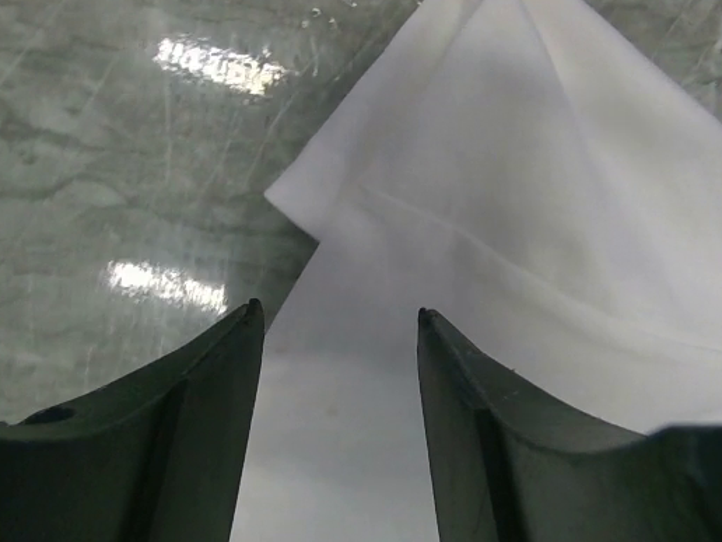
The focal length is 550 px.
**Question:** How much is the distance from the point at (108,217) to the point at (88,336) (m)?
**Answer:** Around 0.041 m.

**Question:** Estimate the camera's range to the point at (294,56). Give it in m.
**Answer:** Around 0.160 m.

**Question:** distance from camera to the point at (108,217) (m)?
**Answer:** Around 0.169 m.

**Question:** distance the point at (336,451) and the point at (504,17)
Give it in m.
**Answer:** Around 0.155 m.

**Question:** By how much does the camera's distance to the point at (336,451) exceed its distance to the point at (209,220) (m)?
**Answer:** Around 0.027 m.

